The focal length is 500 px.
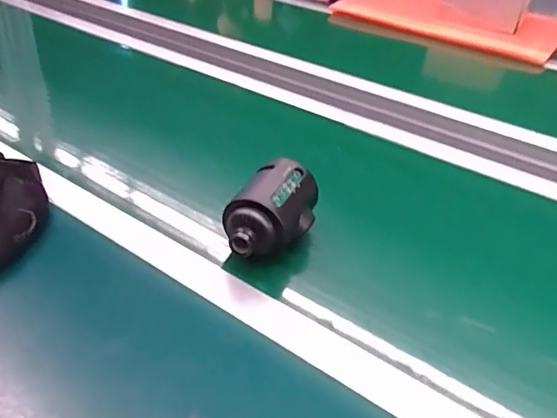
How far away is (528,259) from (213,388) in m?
0.635

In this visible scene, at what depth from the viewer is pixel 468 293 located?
93.1 cm

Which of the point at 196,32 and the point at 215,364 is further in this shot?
the point at 196,32

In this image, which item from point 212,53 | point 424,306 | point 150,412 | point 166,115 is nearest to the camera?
point 150,412

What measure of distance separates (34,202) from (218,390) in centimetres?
31.3

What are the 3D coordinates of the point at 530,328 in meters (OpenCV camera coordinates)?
(0.445, 0.211, 0.895)

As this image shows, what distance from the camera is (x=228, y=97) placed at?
3.373 ft

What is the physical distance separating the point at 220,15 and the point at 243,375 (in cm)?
177.7

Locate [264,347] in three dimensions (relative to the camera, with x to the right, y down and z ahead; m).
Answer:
(-0.013, 0.122, 0.443)

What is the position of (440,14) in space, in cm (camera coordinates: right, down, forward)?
(42.0, -50.7, 131.7)

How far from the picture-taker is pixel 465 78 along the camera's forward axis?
4.421ft

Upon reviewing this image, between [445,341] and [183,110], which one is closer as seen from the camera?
[445,341]

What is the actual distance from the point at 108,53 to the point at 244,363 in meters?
0.949

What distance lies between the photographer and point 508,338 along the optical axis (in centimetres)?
91.6

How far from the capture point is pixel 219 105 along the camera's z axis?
1.083m

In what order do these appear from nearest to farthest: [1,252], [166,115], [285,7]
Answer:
[1,252] → [166,115] → [285,7]

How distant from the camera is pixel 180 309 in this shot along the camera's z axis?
484mm

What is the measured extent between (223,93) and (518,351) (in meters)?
0.741

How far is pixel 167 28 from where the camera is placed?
3.959ft

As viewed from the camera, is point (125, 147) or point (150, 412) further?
point (125, 147)

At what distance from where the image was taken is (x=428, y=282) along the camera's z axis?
95.8 centimetres

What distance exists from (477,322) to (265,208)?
2.004 ft

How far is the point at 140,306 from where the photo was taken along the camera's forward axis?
0.496m
